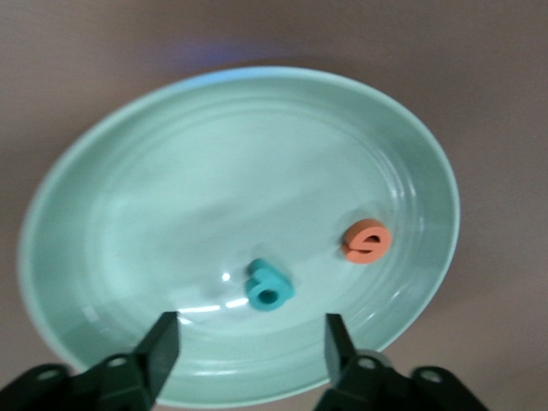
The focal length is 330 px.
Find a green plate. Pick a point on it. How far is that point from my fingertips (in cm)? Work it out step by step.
Where the fingertips would meet: pixel (254, 327), depth ≈ 16.4 cm
Green plate: pixel (128, 196), depth ≈ 14.4 cm
Ahead = object depth − fingertip depth = 14.4 − 16.4 = -2.0 cm
Right of the fingertips ≈ -5.3 cm
Down from the fingertips ≈ -6.4 cm
Straight-line distance = √(ahead² + right² + down²) = √((-2.0)² + (-5.3)² + (-6.4)²) = 8.5 cm
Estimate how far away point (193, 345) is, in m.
0.199
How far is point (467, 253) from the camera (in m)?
0.213
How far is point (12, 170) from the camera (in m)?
0.132
